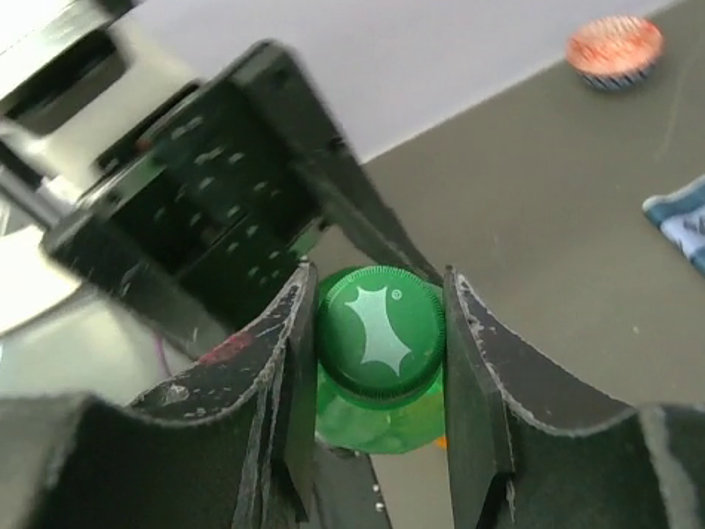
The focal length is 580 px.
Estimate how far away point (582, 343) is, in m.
0.565
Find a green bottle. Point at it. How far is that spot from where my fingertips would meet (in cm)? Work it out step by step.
Where the fingertips would meet: at (387, 283), depth ≈ 14.9 cm
Green bottle: at (380, 317), depth ≈ 11.0 cm
Ahead = object depth - fingertip depth = 11.0 - 14.9 = -3.9 cm
Right of the fingertips ≈ 0.0 cm
Down from the fingertips ≈ 0.1 cm
Distance = √(ahead² + right² + down²) = √((-3.9)² + 0.0² + 0.1²) = 3.9 cm
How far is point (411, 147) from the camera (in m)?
0.829
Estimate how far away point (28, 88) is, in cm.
16.2
